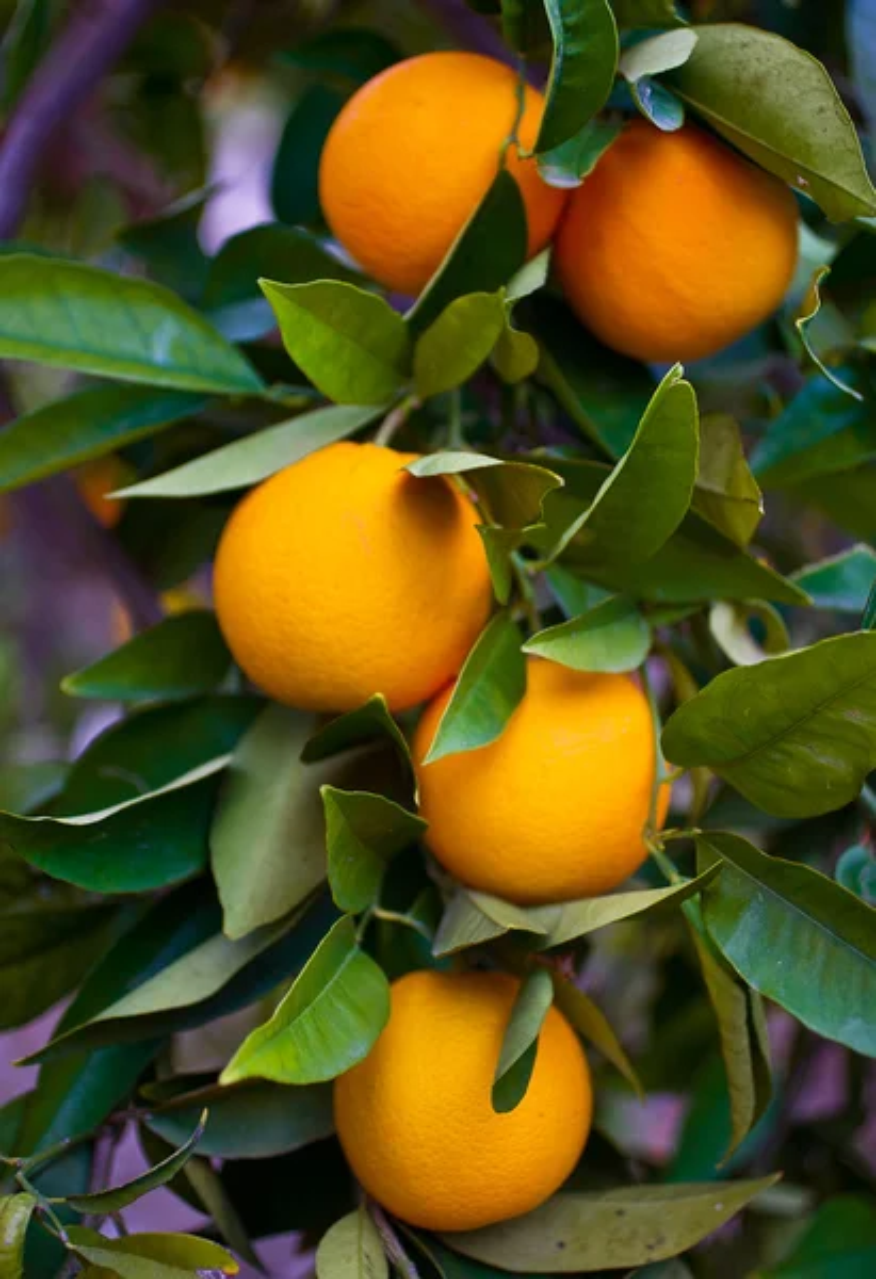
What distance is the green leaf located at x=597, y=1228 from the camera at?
22.8 inches
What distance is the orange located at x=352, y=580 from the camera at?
21.2 inches
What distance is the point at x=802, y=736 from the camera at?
20.2 inches
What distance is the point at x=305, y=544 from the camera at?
21.3 inches
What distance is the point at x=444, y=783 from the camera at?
21.8 inches
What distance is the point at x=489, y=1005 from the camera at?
22.1 inches
